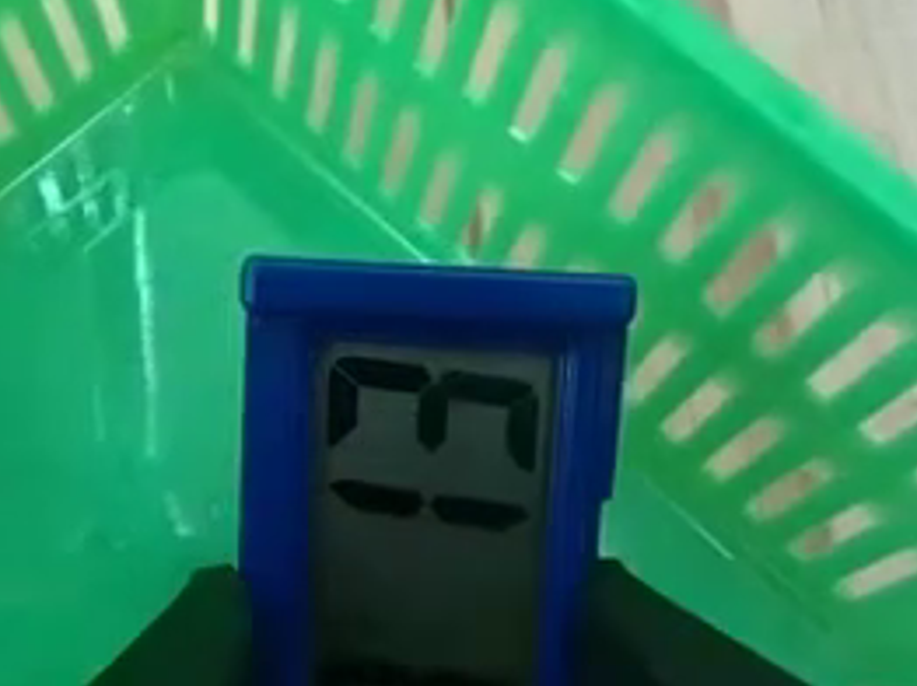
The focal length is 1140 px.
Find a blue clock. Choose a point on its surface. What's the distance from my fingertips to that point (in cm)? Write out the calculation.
Where the fingertips would meet: pixel (423, 607), depth ≈ 11.0 cm
Blue clock: pixel (428, 369), depth ≈ 9.3 cm
Forward = object depth - fingertip depth = 9.3 - 11.0 = -1.7 cm
Right of the fingertips ≈ -0.1 cm
Down from the fingertips ≈ -2.2 cm
Distance = √(forward² + right² + down²) = √((-1.7)² + (-0.1)² + (-2.2)²) = 2.8 cm
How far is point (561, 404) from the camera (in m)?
0.092
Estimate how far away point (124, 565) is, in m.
0.141
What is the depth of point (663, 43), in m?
0.105
